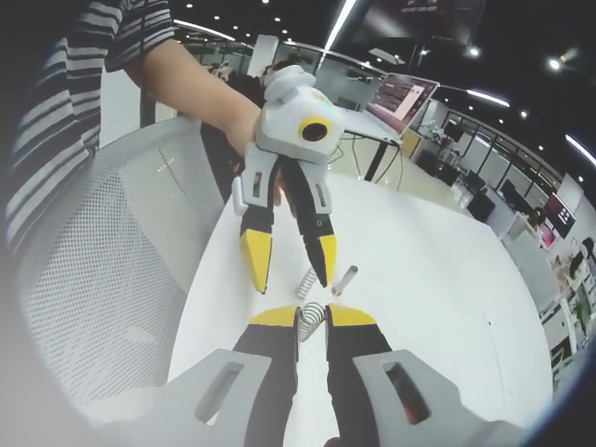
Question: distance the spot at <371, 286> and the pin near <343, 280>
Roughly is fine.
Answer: 8 centimeters

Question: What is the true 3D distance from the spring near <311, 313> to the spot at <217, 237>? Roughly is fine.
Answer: 22 centimeters

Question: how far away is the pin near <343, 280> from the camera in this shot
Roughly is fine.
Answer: 24 centimeters

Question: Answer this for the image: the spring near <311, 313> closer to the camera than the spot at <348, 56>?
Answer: Yes

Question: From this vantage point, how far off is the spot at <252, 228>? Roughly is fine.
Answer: 15 centimeters

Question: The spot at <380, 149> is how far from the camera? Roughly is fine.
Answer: 77 centimeters

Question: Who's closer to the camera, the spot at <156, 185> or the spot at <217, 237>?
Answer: The spot at <156, 185>

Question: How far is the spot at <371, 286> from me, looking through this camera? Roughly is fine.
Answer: 29 centimeters

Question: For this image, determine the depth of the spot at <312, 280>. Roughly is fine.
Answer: 26 centimeters

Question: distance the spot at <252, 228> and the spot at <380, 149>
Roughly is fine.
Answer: 79 centimeters

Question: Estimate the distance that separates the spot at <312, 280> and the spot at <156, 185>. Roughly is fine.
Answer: 24 centimeters

